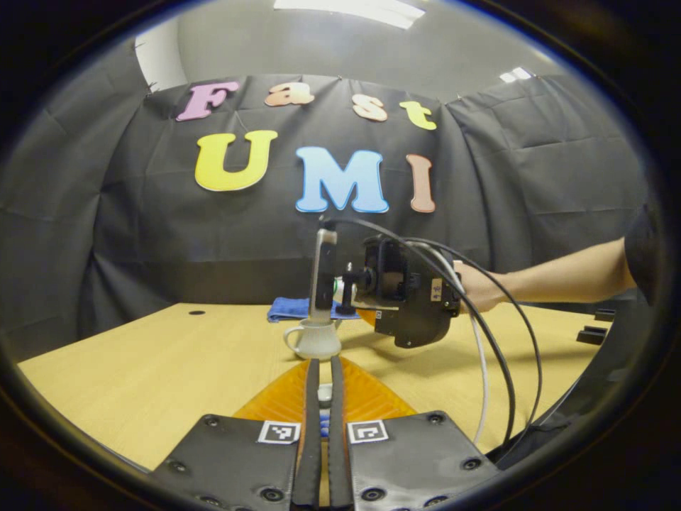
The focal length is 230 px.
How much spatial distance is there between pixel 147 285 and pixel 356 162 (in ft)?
3.523

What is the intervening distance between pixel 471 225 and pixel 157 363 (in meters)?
1.259

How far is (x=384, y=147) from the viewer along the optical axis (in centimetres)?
94.5

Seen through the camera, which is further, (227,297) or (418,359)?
(227,297)

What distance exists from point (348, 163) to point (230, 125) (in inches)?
22.97

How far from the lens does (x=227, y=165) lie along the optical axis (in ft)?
2.530

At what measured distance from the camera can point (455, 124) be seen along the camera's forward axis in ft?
3.364

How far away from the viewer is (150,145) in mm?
668

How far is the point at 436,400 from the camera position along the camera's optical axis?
0.229 m

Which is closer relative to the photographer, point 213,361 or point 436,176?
point 213,361

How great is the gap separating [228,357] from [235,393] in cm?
13.5

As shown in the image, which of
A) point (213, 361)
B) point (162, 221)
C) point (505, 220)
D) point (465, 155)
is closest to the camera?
point (213, 361)

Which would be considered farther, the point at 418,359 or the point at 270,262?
the point at 270,262

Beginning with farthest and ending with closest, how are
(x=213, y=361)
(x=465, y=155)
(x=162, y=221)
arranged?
(x=465, y=155) > (x=162, y=221) > (x=213, y=361)

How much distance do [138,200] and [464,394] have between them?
123.2 centimetres

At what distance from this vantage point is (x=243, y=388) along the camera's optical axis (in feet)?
0.853

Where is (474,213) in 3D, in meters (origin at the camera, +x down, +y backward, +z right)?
(-0.234, -0.963, 0.667)

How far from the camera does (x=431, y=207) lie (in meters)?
0.979

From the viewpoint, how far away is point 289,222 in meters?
0.825

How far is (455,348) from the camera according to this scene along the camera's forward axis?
0.392m

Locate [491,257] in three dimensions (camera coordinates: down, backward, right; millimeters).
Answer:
(4, -859, 686)

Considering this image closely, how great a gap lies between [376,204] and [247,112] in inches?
30.92

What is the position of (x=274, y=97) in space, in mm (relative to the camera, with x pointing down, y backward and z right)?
(-905, -837, -304)
